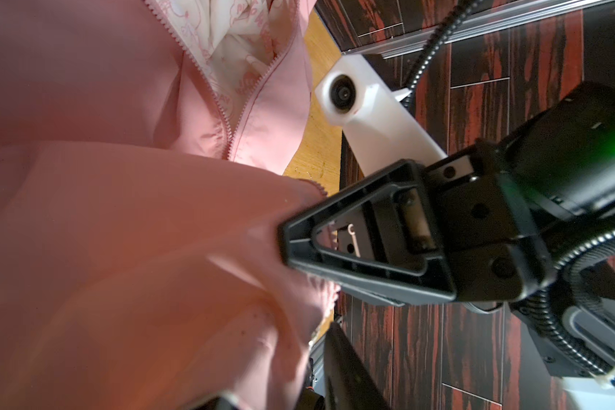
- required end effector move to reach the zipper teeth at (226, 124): left: 2.3 inches, up: 1.5 inches, forward: 8.1 inches
